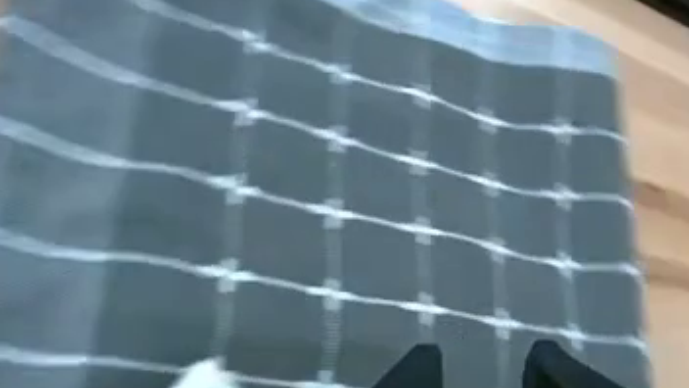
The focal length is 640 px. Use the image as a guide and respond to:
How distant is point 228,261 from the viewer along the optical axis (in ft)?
0.684

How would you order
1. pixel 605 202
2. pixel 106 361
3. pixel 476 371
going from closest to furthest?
pixel 106 361 → pixel 476 371 → pixel 605 202

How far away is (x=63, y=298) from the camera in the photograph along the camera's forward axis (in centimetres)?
18.5

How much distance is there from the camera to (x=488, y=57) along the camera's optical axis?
1.016 feet

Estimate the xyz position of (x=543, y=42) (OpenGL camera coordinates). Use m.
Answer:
(0.105, 0.079, -0.334)

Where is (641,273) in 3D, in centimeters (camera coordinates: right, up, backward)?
(14.3, -3.8, -29.1)

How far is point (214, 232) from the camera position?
0.211 meters

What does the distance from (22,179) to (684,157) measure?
32.8 centimetres

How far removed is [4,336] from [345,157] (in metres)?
0.127

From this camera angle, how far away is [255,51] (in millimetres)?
251

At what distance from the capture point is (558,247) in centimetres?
27.1

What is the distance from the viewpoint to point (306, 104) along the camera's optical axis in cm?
25.0

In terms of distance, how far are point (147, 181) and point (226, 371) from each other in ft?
0.215

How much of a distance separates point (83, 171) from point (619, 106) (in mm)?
272

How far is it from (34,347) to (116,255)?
3.4cm

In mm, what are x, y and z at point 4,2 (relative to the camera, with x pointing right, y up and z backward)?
(-106, 59, -216)

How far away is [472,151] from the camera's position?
0.277m

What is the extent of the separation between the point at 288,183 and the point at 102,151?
0.061 meters

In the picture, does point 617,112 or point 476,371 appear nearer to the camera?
point 476,371

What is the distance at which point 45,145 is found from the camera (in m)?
0.201

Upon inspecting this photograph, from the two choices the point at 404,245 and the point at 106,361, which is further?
the point at 404,245

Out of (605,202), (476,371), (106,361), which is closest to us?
(106,361)
